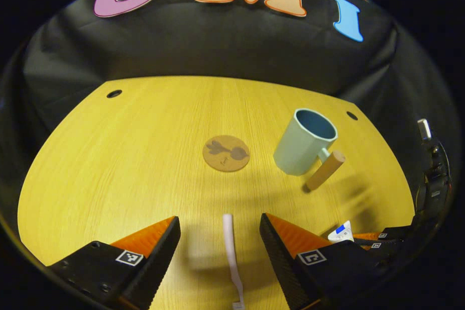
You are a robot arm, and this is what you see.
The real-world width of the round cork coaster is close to 8.0 cm.
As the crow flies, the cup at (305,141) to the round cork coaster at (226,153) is 13.1 cm.
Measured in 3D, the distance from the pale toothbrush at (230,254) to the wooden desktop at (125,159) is 23.5 cm.
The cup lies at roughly 20.3 cm from the camera.
